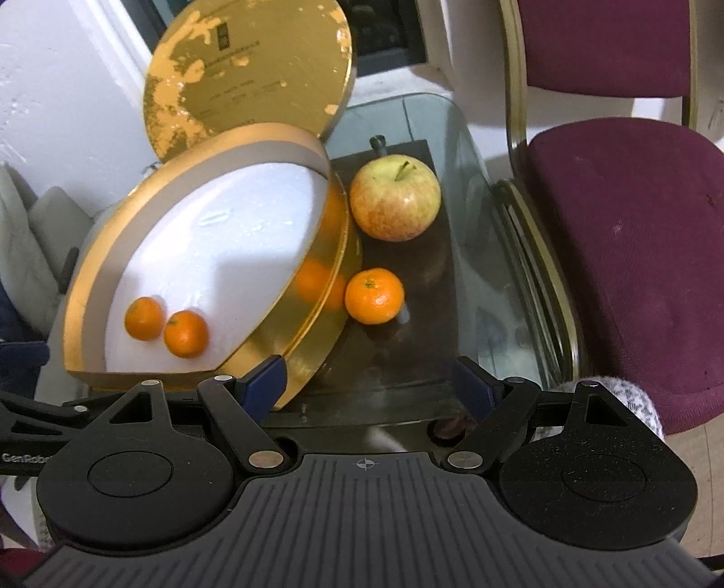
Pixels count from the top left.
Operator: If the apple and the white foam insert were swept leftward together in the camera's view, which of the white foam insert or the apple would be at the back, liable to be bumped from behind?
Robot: the apple
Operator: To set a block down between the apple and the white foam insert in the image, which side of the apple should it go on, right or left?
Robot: left
